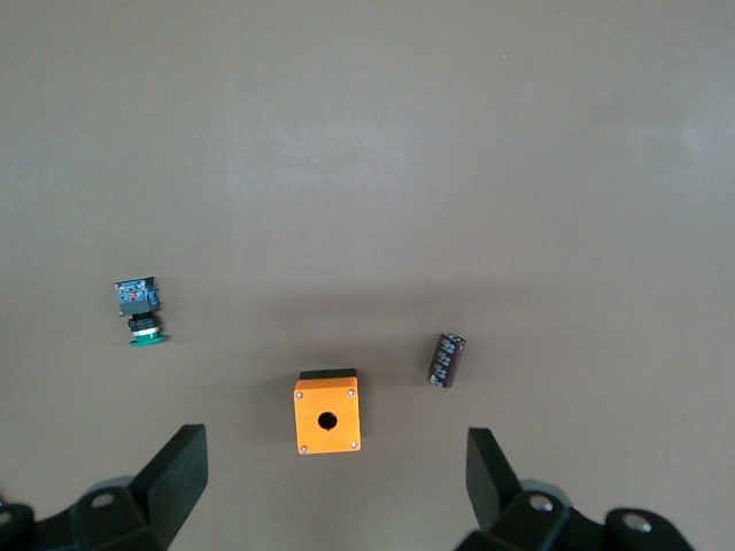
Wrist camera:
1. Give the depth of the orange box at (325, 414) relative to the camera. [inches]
20.3
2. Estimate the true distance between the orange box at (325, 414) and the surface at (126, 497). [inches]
16.5
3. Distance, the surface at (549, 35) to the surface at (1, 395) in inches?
31.2
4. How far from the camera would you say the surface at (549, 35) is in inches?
20.3
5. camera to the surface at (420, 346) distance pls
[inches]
22.1
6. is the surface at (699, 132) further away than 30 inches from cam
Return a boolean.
false
